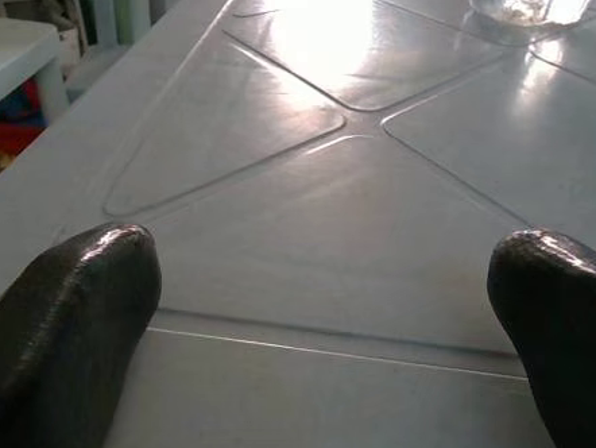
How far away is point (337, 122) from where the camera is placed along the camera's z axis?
185 mm

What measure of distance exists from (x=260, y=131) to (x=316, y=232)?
0.06 metres

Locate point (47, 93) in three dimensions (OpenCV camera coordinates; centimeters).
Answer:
(-44.7, -23.3, 97.7)

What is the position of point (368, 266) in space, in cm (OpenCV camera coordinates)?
(1.6, 1.0, 12.5)

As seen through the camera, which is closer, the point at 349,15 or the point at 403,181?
the point at 403,181

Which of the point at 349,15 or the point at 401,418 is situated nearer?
the point at 401,418

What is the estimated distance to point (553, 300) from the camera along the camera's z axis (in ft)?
0.27

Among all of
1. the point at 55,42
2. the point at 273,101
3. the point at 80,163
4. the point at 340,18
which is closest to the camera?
the point at 80,163

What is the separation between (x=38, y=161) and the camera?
0.15m

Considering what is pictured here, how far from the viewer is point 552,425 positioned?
8.6 centimetres

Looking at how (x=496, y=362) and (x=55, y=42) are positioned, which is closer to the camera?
(x=496, y=362)

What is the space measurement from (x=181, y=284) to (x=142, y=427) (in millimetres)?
34

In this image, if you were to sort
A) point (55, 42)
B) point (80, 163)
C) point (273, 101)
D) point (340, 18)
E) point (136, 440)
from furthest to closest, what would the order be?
1. point (55, 42)
2. point (340, 18)
3. point (273, 101)
4. point (80, 163)
5. point (136, 440)

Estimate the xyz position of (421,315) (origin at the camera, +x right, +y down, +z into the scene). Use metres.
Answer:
(0.026, 0.019, 0.114)

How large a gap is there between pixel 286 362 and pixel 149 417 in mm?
26

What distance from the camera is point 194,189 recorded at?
147 mm

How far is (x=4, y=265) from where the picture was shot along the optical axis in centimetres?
11.8

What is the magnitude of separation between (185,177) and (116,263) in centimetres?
7.0

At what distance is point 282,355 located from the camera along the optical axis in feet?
0.34

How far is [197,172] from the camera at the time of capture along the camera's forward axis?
0.15 meters

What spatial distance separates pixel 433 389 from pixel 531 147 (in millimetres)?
110

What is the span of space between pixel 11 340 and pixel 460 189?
0.407ft

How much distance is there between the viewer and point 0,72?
2.764 ft
